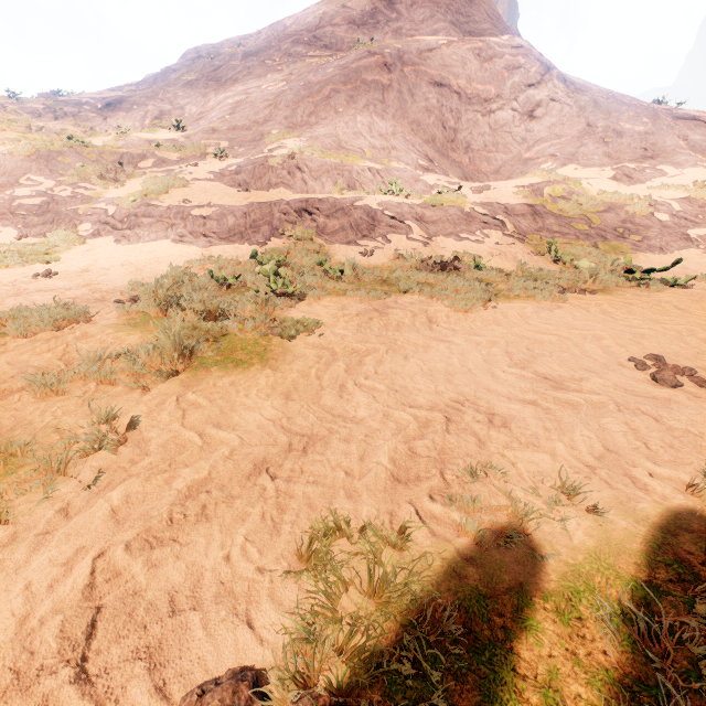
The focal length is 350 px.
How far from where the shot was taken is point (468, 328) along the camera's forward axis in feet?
14.8

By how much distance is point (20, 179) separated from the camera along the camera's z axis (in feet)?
43.2

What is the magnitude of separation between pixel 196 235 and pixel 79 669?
10.7 m

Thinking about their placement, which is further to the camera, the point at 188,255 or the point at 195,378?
the point at 188,255

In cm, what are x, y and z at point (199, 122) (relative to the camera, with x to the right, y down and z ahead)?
(-871, -1302, 1998)

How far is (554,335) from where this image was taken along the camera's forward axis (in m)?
4.27

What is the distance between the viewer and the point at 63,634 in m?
1.20

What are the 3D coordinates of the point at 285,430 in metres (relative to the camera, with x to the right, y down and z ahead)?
(-0.45, 0.52, 2.36)

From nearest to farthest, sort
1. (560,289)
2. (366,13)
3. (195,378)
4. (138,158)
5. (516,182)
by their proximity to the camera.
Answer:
1. (195,378)
2. (560,289)
3. (516,182)
4. (138,158)
5. (366,13)

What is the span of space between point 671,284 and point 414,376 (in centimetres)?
711

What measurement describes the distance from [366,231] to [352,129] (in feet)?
27.3

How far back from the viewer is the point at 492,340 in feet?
13.4

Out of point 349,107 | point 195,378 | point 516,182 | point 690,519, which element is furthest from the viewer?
point 349,107

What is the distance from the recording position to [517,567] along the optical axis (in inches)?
58.3

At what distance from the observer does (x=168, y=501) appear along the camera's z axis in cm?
177

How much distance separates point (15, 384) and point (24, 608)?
2.33 meters

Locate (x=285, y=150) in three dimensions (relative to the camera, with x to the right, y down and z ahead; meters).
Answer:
(-2.66, -7.94, 13.84)

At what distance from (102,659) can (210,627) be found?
13.2 inches

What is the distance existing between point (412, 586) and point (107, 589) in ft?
3.89

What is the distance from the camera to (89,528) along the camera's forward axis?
161 cm

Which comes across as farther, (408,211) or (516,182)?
(516,182)

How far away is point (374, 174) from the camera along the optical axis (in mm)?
13281

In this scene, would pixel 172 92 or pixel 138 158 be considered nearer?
pixel 138 158
